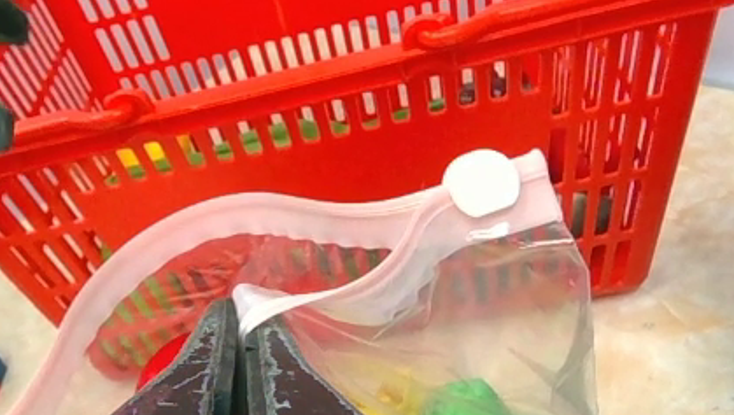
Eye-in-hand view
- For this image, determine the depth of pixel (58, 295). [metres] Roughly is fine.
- 0.45 metres.
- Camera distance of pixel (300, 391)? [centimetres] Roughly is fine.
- I'd estimate 10 centimetres.
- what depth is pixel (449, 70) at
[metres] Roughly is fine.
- 0.36 metres or so.
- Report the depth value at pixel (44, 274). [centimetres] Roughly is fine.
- The depth is 44 centimetres.
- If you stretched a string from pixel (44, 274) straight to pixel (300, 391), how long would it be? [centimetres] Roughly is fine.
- Looks like 39 centimetres.
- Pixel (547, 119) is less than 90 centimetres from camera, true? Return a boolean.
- True
